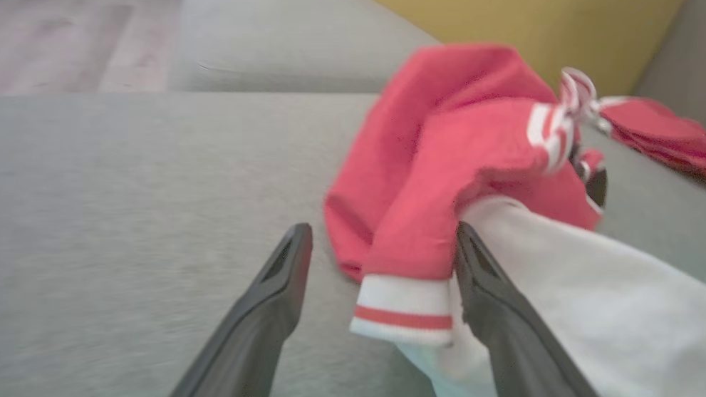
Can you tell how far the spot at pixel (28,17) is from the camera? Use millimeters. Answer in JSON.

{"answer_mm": 1492}

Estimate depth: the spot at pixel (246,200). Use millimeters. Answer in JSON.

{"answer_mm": 191}

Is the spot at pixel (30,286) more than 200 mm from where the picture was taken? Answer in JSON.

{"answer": false}

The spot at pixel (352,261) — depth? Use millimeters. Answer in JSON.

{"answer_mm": 157}

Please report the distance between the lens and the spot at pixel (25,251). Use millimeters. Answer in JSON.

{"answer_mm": 148}

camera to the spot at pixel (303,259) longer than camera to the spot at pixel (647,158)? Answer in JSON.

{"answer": false}

